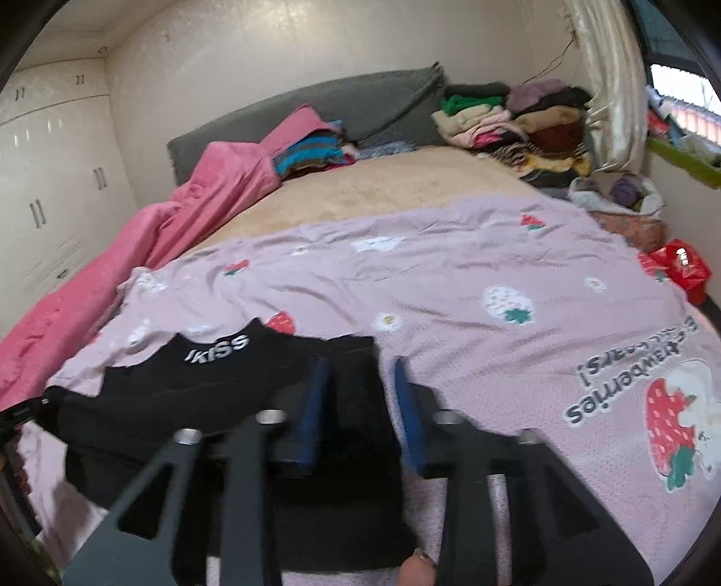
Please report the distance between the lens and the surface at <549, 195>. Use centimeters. approx. 109.9 centimetres
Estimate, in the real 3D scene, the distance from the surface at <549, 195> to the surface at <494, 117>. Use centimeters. approx. 50.3 centimetres
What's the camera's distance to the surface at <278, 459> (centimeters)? approx. 6.1 centimetres
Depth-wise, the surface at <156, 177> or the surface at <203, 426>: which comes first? the surface at <203, 426>
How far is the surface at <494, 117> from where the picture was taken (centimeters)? approx. 111.2 centimetres
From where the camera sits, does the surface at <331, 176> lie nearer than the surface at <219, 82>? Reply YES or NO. YES
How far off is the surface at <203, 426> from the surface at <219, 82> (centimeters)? approx. 244.6 centimetres
